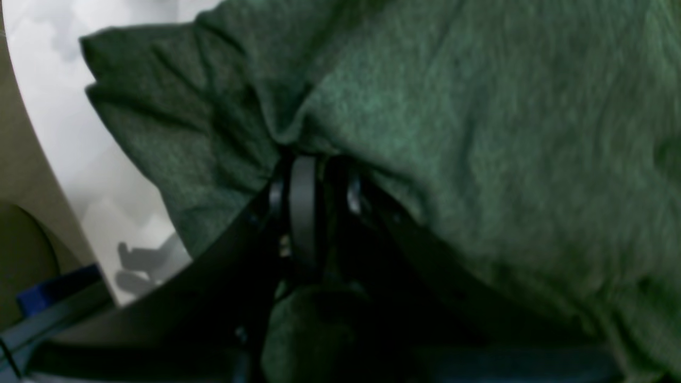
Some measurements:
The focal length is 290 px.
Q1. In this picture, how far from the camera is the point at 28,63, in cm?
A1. 13.1

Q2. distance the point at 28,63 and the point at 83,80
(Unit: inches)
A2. 1.1

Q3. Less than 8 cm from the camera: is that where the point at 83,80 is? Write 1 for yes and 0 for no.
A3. 0

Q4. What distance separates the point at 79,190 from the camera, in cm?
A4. 14.0

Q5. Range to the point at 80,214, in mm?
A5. 142

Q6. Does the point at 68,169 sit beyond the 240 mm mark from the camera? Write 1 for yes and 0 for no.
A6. 0

